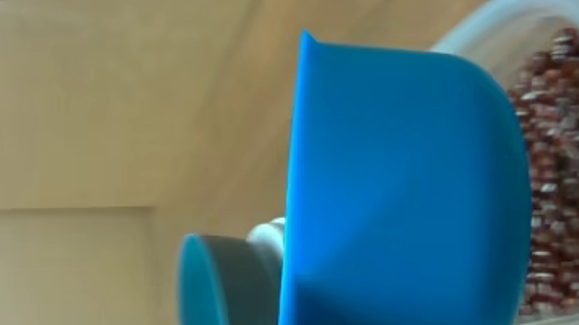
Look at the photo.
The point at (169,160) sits 102.5 cm from the camera.
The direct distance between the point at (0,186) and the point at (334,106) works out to 110.0 cm.
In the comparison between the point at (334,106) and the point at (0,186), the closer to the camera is the point at (334,106).
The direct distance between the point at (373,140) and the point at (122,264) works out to 120.6 cm.
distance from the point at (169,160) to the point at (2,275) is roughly 46.3 cm
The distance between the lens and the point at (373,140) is 10.3 cm.
